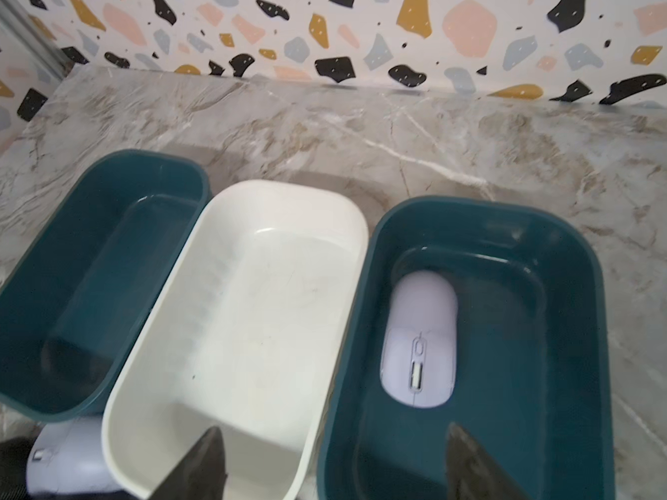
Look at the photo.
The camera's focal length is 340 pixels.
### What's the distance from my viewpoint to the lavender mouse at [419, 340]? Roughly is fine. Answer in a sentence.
The camera is 26cm from the lavender mouse at [419, 340].

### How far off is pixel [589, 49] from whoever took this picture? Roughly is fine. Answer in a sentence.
Its depth is about 35cm.

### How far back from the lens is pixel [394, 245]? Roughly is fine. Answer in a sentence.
It's roughly 30cm from the lens.

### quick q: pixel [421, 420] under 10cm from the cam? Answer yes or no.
no

